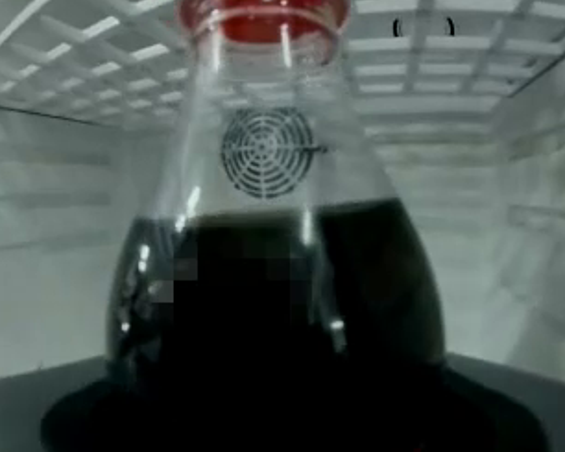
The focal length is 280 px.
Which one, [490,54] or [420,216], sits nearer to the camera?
[490,54]

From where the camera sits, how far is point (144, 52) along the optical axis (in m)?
0.116

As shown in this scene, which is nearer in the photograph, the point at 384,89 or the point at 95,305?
the point at 384,89

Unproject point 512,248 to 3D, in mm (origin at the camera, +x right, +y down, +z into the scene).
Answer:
(140, 15, 141)

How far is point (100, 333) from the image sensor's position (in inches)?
10.58

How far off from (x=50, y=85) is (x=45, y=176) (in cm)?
10.3

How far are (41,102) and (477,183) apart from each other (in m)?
0.321

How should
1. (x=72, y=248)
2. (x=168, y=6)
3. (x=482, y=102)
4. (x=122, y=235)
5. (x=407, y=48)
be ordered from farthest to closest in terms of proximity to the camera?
(x=122, y=235)
(x=72, y=248)
(x=482, y=102)
(x=407, y=48)
(x=168, y=6)

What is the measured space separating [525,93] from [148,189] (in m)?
0.315

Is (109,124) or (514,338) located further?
(109,124)

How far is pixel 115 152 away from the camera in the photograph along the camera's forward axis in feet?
0.885

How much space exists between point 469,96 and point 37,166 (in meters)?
0.339

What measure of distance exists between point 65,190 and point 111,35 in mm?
190

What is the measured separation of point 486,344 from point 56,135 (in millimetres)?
384

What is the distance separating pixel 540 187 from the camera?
0.365 feet

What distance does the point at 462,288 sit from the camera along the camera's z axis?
0.585ft

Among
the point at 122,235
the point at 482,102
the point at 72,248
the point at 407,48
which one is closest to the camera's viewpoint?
the point at 407,48

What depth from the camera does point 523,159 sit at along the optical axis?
12.7cm

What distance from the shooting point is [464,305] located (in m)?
0.178

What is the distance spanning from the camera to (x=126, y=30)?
9.1cm

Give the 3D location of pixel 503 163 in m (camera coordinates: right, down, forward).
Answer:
(0.145, -0.040, 0.151)

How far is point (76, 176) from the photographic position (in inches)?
9.17

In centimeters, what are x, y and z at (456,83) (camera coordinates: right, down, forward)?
(10.1, -8.2, 13.4)
